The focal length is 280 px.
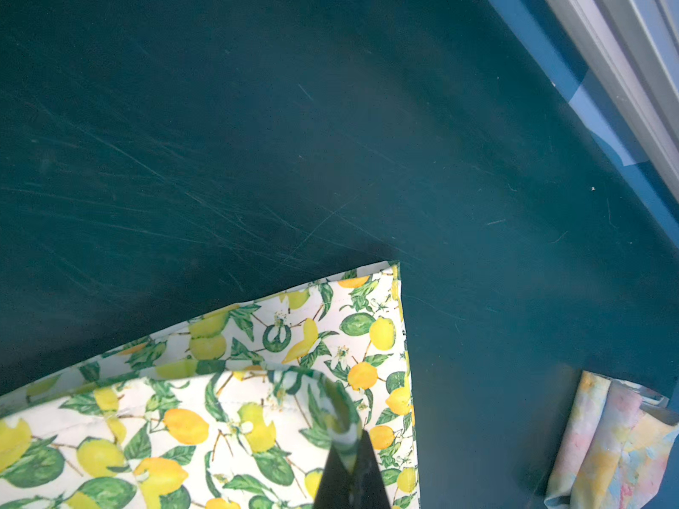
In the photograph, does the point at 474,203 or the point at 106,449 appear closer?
the point at 106,449

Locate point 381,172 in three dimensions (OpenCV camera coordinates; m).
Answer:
(0.030, -0.053, 0.200)

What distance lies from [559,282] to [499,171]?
0.146 m

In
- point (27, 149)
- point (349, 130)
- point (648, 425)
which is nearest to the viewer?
point (27, 149)

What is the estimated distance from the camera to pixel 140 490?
0.480 feet

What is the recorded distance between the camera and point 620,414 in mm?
309

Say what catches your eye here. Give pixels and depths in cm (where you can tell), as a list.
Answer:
- floral skirt (608,440): 30.9 cm
- lemon cloth (211,419)

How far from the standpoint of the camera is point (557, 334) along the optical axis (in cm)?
30.2

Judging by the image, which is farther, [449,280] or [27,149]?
[449,280]

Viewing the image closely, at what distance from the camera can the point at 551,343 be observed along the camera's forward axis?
11.82 inches

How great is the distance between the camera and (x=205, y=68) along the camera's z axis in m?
0.156

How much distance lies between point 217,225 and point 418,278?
5.79 inches

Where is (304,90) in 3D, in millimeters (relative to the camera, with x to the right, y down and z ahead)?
(-20, -92, 175)

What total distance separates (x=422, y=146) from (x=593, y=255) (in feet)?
0.854

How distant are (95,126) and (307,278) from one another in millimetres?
127

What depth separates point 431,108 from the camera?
0.210m

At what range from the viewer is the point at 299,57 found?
0.172 m

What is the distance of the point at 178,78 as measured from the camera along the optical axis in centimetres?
15.2
